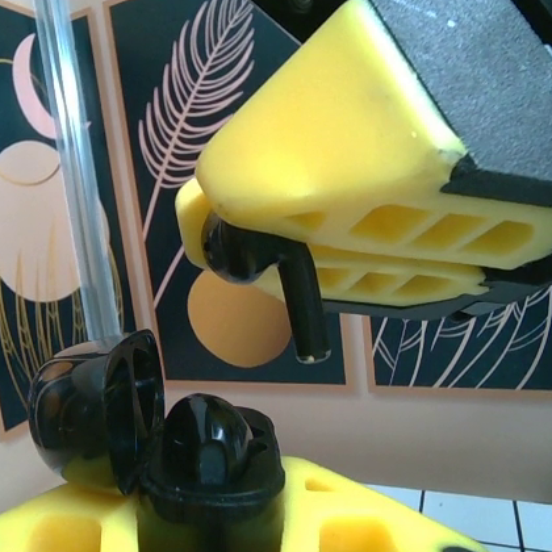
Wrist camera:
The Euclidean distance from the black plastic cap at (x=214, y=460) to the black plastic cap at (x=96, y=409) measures 2.0 centimeters.
